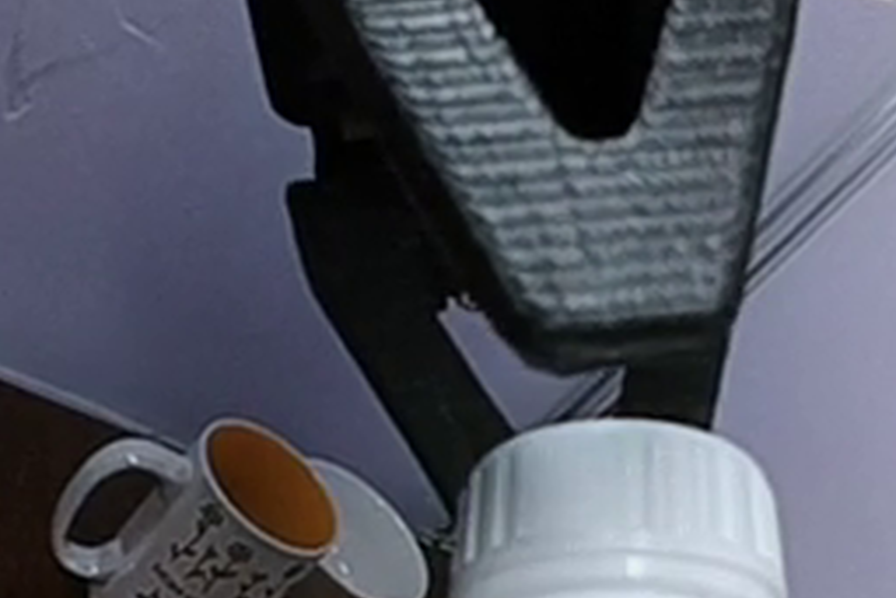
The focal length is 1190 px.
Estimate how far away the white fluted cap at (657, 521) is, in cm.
9.4
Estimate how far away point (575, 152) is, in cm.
8.7
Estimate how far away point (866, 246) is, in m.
0.880
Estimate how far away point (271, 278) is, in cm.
77.2
